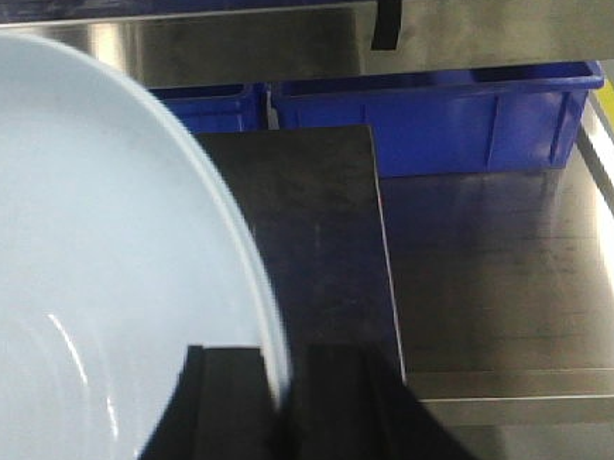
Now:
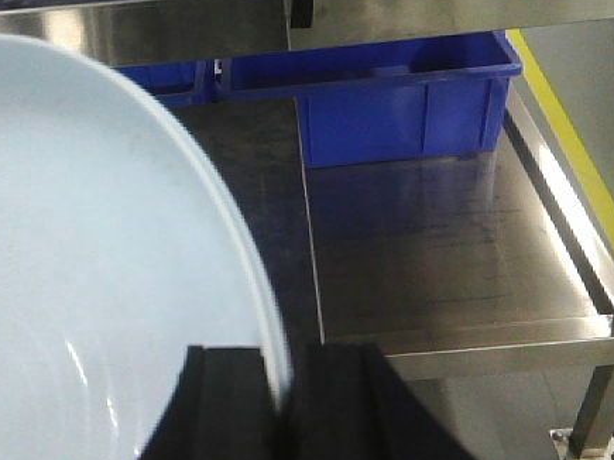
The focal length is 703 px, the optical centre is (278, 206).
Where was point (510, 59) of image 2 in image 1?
[590, 72]
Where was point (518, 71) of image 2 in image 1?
[598, 84]
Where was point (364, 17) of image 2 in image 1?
[458, 40]
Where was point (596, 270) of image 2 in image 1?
out of view
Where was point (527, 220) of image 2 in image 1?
[601, 251]
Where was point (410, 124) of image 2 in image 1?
[474, 137]
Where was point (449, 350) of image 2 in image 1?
[515, 397]
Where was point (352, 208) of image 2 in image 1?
[407, 225]
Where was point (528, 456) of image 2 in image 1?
out of view
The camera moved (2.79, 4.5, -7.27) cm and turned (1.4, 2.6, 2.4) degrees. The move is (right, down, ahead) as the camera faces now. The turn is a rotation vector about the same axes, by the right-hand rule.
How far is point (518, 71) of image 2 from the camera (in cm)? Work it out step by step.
Same point in image 1: (598, 84)
Lens distortion: small
Corrected for the turn = (598, 84) rotated by (-1.4, -2.6, -2.4) degrees = (554, 91)
Parallax in x = 554 - 518 = 36 px
Pixels from centre = 554 - 278 = 276 px
Depth = (focal length × move right - pixels from centre × move ahead) / parallax = (703 × 2.79 - 276 × (-7.27)) / 36 = (1961.37 - (-2006.52)) / 36 = 3967.89 / 36 = 110.2 cm
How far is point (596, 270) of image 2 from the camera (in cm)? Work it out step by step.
Same point in image 1: out of view, so can't triangulate
Depth ≈ 95.7 cm
